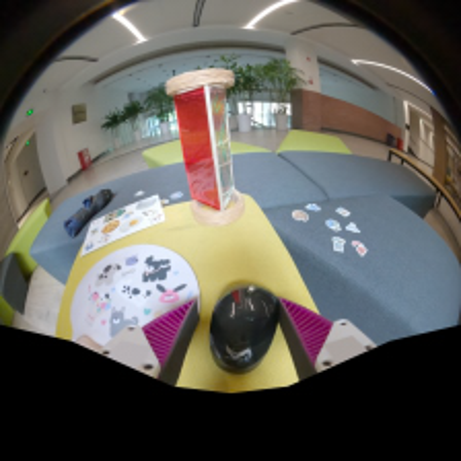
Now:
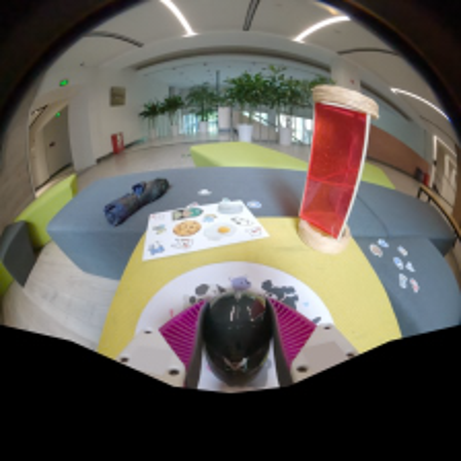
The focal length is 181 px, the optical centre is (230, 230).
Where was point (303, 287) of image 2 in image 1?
[178, 258]
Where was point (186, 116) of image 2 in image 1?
[148, 119]
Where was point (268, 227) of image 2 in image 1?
[168, 213]
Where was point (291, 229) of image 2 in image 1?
[188, 211]
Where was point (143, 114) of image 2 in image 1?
[105, 125]
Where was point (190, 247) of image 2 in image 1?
[108, 241]
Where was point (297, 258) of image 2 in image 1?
[183, 235]
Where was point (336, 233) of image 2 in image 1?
[218, 206]
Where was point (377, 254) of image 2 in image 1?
[301, 219]
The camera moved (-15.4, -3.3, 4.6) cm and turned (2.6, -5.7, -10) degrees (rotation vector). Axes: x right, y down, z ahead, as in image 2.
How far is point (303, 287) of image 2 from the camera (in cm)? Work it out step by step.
In image 1: (178, 258)
Lens distortion: too large to triangulate
Depth by eye ~ 21.6 cm
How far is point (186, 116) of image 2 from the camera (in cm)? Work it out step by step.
In image 1: (148, 119)
Lens distortion: too large to triangulate
Depth by eye ~ 488.8 cm
